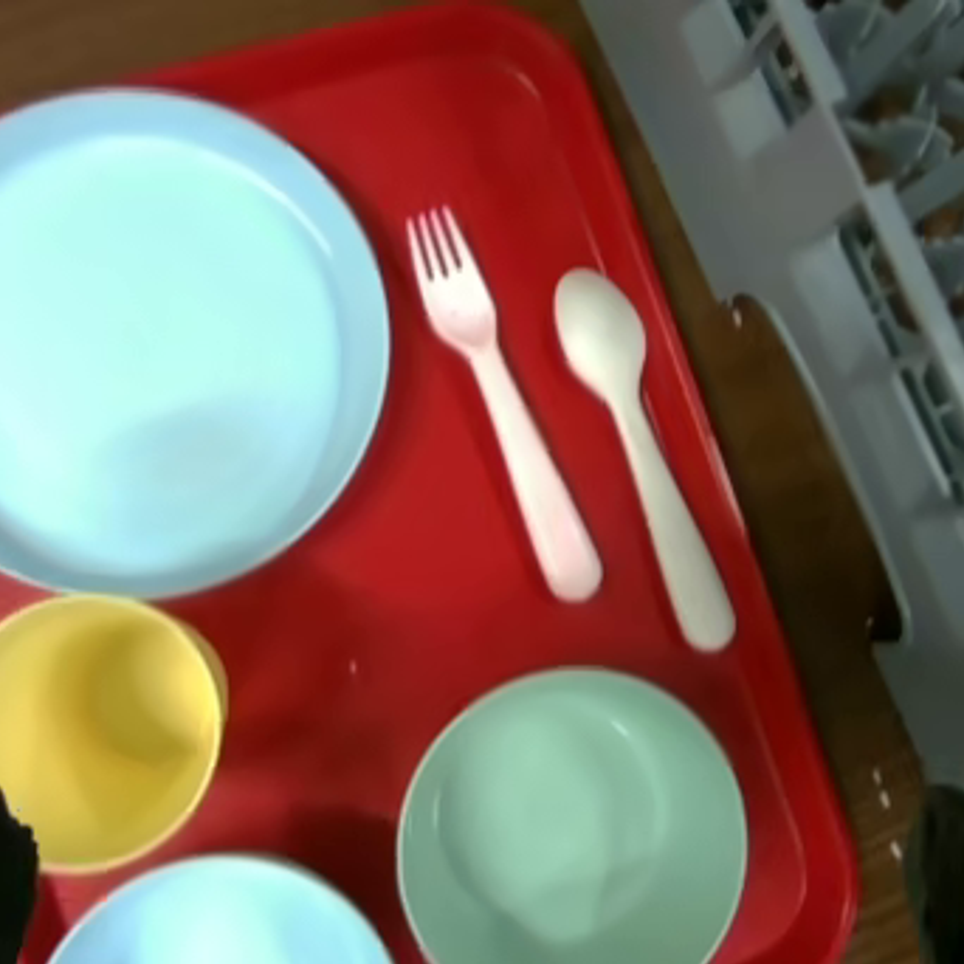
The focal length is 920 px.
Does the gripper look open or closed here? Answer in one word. Open
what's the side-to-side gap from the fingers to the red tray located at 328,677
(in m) left: 0.053 m
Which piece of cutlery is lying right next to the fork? A spoon
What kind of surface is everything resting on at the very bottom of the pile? A brown wooden surface
